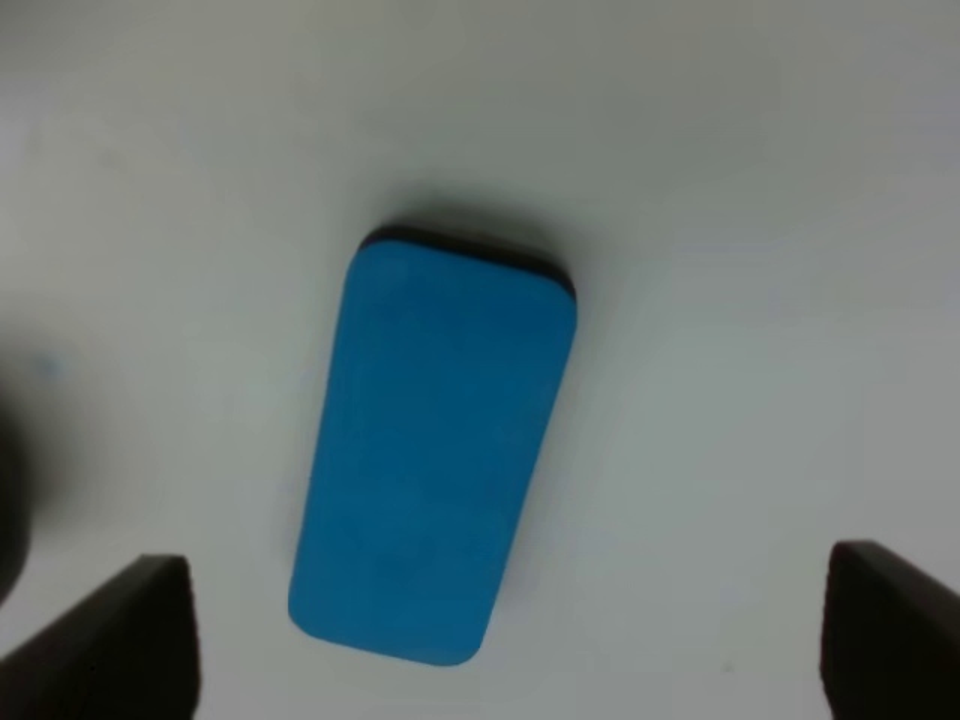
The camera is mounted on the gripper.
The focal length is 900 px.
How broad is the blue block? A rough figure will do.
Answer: Roughly 5 cm.
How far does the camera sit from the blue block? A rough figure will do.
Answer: Roughly 21 cm.
